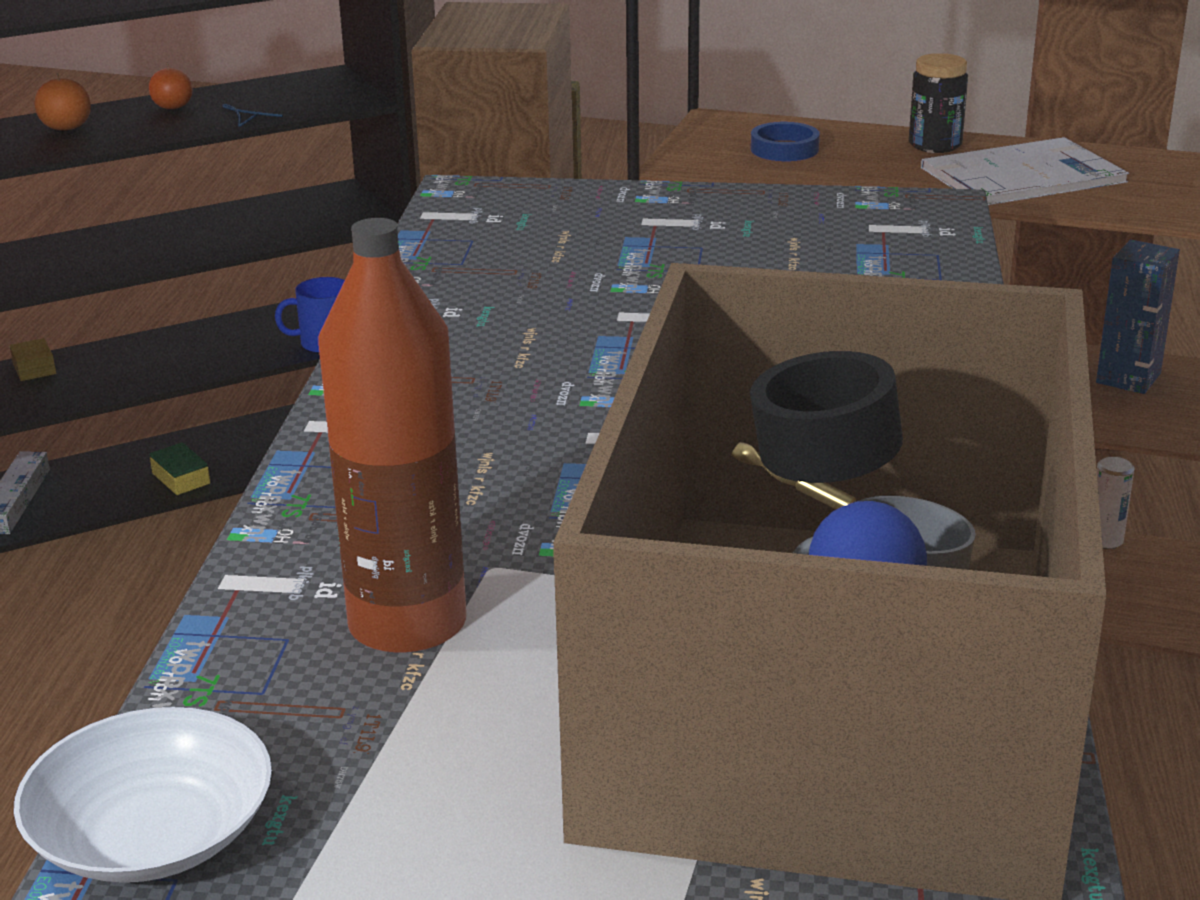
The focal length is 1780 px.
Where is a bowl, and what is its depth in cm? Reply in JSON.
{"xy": [143, 793], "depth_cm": 114.4}
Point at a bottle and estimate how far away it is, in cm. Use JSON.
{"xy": [393, 451], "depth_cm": 120.0}
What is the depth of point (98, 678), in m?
2.440
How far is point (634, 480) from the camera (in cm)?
117.5
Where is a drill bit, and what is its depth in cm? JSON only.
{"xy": [808, 488], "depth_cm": 119.7}
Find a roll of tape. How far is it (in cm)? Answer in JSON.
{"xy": [830, 432], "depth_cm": 114.7}
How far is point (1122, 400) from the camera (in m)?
2.434
